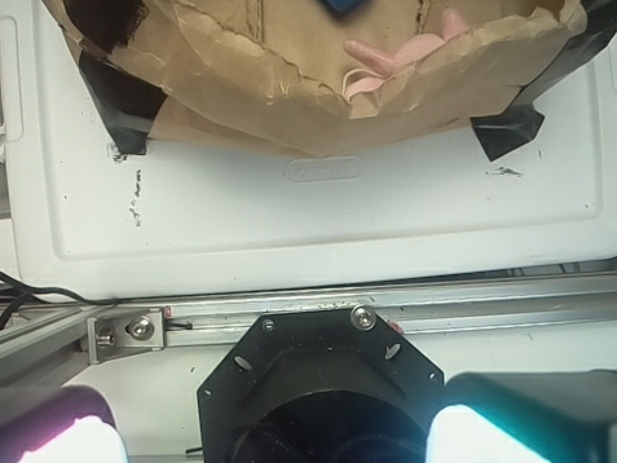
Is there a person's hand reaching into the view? No, there is no hand in view.
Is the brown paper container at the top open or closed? It is open at the top.
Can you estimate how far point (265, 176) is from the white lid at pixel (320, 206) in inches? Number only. 1.6
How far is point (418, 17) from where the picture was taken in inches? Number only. 12.0
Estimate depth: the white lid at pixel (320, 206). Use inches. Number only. 11.3
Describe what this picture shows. An open, crumpled brown paper container with pink items and something blue inside sits on a white lid, with a metal rail and a black mount below it and two dark gripper fingers at the bottom corners.
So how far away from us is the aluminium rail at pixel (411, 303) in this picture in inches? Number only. 11.3
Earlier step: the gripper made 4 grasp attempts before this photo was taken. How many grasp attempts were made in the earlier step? 4 attempts
